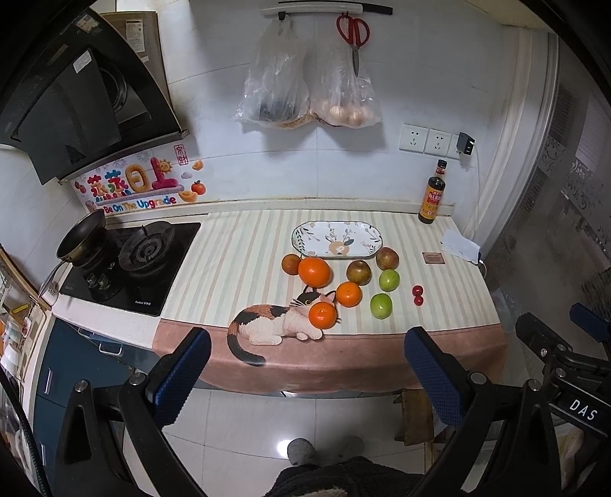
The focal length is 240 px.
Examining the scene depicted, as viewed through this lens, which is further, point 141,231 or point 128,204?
point 128,204

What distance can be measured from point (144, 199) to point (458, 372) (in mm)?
1089

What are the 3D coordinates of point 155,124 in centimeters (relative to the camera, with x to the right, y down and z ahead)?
(-44.1, -39.2, 49.1)

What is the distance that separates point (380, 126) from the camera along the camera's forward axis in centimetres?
59.1

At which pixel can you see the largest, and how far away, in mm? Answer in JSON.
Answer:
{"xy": [314, 272], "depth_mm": 575}

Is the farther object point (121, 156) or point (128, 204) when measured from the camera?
point (128, 204)

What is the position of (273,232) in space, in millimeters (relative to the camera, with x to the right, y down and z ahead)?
(-109, -89, 759)

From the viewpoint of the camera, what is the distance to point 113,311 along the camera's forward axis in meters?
0.550

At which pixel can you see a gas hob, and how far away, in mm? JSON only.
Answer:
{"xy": [130, 264], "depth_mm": 644}

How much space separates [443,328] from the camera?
0.506 m

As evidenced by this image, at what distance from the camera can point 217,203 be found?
0.821m

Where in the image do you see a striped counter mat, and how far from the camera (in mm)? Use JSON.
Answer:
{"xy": [237, 260], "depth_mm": 680}

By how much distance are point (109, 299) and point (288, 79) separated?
0.848m

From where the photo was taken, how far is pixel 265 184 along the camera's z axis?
769 millimetres

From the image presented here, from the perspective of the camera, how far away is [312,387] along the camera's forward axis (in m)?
0.534

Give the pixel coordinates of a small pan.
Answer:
(82,237)

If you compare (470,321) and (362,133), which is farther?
(362,133)

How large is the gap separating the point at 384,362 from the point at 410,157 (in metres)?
0.615

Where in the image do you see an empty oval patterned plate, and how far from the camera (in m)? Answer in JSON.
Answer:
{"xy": [306, 237], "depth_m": 0.724}

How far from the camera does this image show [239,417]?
981 mm

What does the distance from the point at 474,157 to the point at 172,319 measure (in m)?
1.091

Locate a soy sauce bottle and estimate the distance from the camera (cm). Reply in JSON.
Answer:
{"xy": [432, 193], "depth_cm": 68.0}

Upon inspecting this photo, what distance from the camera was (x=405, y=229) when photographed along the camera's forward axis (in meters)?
0.754
